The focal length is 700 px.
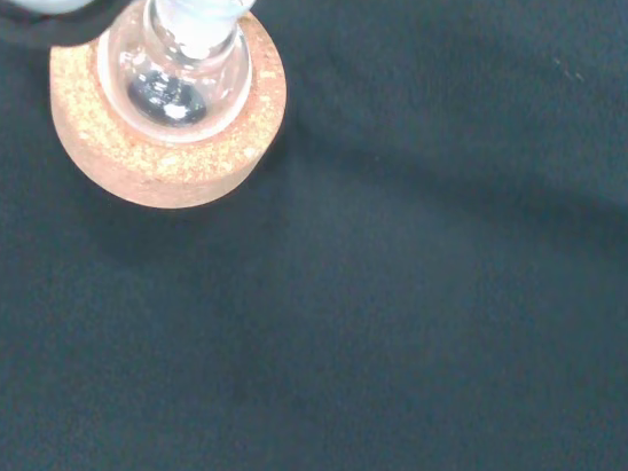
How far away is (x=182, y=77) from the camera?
0.223m

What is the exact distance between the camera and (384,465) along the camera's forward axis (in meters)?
0.254

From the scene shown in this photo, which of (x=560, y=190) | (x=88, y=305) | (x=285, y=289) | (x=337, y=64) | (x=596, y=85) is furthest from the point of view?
(x=596, y=85)

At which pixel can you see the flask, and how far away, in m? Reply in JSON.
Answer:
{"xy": [180, 67], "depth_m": 0.218}

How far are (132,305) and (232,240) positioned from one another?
1.69 inches

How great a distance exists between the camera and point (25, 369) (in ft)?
0.737

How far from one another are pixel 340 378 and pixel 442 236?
7.5 centimetres

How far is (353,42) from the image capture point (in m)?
0.301

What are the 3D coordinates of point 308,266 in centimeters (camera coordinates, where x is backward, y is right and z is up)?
(-26.6, -0.2, -1.2)

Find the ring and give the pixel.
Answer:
(170, 173)

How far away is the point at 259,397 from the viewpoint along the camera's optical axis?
0.246m

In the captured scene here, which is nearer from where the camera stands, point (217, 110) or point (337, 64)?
point (217, 110)

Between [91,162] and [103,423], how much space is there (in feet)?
0.281

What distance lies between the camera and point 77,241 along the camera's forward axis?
241 millimetres

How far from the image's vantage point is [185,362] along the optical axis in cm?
24.1

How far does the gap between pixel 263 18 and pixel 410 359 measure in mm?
150

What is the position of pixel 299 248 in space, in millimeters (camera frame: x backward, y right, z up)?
(-267, -5, -5)

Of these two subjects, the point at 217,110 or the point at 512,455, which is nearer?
the point at 217,110

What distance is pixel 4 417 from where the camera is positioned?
8.61 inches
